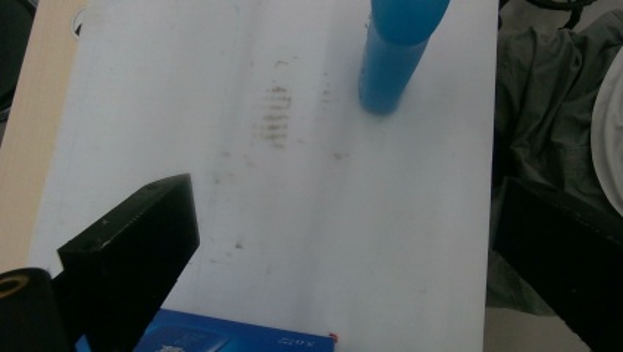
Question: camera to point 507,52 distance pls
Tell me briefly.
Answer: I'd say 0.459 m.

Question: Can you tell if point 66,175 is more than 0.2 m away from the camera?
Answer: yes

Question: Say the depth of the bottle near 395,50. Tell me briefly.
Answer: Estimated at 0.224 m.

Question: How far is point 116,91 from me, looking through this camera? Tell me briefly.
Answer: It's 0.385 m away.

Question: Q: distance between the bottle near 395,50 and point 116,91? Tell me briefly.
Answer: About 0.338 m, straight-line.

Question: Give an estimate of the distance between point 507,52 and point 66,175. Tell me briefly.
Answer: Best guess: 0.607 m.

Question: Farther one, point 515,141 or point 448,277? Tell me briefly.
Answer: Point 515,141, I'd say.

Question: How far from the camera would you say point 362,302 is? Tell me briefly.
Answer: I'd estimate 0.326 m.

